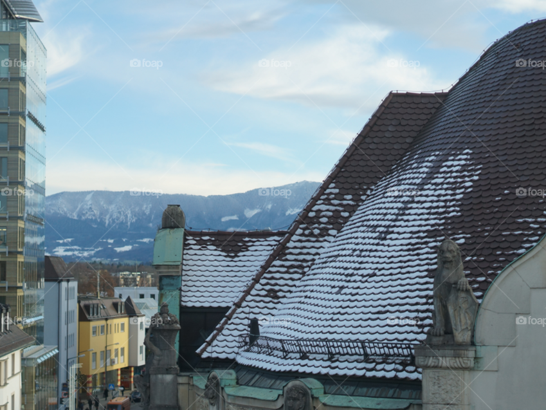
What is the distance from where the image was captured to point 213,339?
16934 mm

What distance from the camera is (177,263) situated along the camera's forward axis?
63.6 feet

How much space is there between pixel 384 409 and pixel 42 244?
1971 inches

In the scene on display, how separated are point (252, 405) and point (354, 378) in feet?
6.93

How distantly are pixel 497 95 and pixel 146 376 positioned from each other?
10.4 m

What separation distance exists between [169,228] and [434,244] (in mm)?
8859

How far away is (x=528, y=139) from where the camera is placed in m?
14.5

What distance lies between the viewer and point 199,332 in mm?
18849

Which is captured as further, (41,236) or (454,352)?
(41,236)

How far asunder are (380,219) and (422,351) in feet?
17.6

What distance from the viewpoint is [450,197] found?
570 inches

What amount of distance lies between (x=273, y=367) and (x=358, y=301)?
6.88 feet

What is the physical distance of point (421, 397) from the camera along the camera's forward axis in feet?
38.0

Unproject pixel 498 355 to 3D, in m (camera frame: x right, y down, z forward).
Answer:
(3.27, 2.18, 10.49)

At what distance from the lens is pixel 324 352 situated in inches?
528

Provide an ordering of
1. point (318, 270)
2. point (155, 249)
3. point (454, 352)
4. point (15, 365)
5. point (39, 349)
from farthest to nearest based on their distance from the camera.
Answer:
point (39, 349) → point (15, 365) → point (155, 249) → point (318, 270) → point (454, 352)

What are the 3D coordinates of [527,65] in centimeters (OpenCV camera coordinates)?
(564, -309, 1612)

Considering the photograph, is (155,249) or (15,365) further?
(15,365)

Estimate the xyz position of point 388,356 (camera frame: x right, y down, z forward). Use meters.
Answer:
(2.03, 2.66, 12.69)

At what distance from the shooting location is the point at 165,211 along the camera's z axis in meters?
20.5

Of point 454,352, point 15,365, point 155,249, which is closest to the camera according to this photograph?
point 454,352

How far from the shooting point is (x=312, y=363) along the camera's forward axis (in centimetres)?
1338

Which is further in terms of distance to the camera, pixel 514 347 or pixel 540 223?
pixel 540 223
